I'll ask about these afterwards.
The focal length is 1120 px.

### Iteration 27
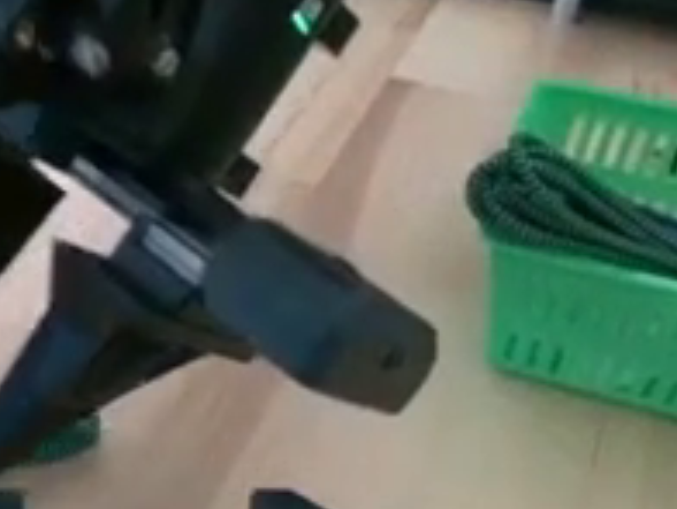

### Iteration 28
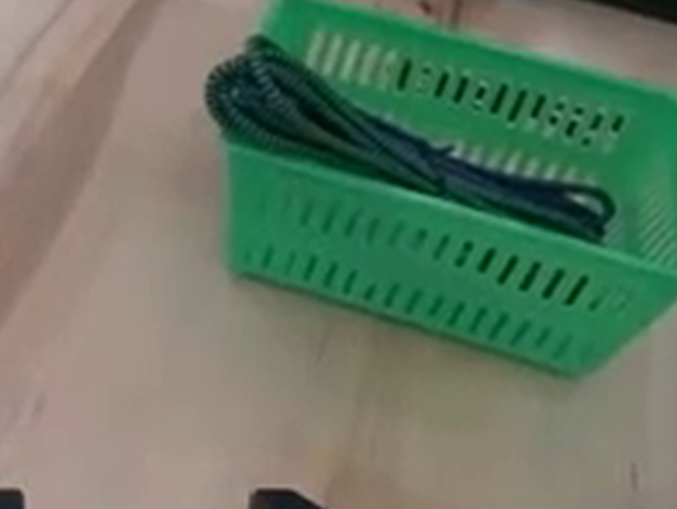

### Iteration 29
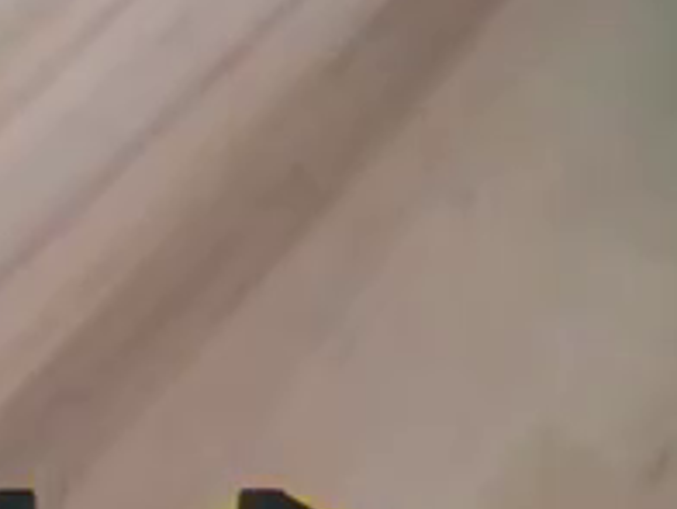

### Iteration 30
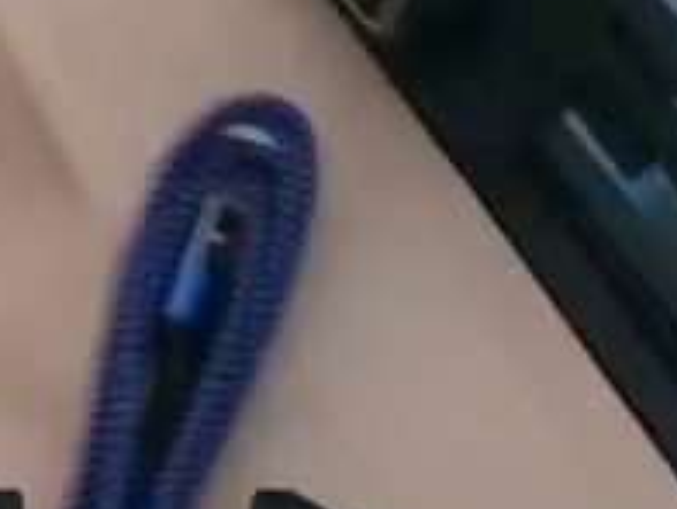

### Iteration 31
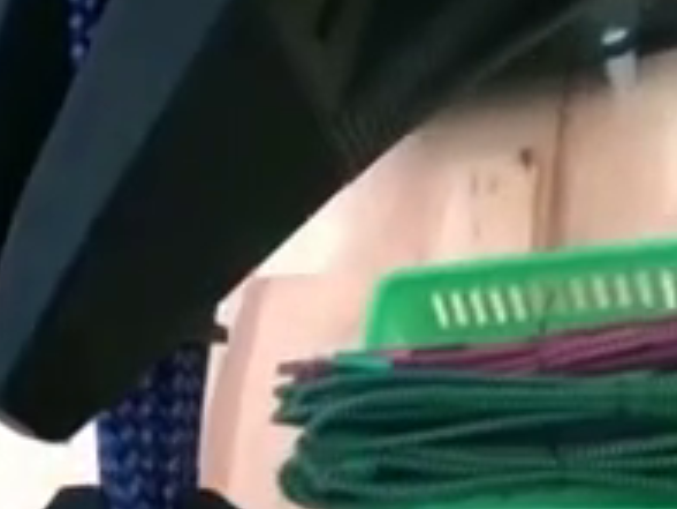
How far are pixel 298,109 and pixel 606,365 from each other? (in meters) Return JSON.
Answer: {"result_m": 0.306}
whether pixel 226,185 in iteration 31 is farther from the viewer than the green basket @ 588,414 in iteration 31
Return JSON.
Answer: {"result": false}
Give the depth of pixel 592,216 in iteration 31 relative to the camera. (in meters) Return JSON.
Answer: {"result_m": 0.517}
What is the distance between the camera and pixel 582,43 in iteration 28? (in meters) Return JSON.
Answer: {"result_m": 0.599}
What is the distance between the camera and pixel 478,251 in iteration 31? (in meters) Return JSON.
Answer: {"result_m": 0.524}
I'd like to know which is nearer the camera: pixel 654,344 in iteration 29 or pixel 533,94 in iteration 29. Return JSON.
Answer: {"result": "pixel 654,344 in iteration 29"}
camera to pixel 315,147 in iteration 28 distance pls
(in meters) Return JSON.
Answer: {"result_m": 0.353}
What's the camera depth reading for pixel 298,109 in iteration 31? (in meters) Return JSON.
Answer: {"result_m": 0.092}
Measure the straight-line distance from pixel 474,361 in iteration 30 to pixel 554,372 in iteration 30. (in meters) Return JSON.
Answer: {"result_m": 0.012}
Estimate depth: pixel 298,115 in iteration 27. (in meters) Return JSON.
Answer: {"result_m": 0.522}
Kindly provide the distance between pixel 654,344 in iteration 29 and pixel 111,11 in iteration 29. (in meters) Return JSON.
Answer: {"result_m": 0.169}
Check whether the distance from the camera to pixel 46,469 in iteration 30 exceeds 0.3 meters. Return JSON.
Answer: {"result": false}
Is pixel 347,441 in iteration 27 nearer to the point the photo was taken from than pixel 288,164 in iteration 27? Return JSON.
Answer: {"result": true}
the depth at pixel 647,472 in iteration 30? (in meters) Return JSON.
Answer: {"result_m": 0.182}
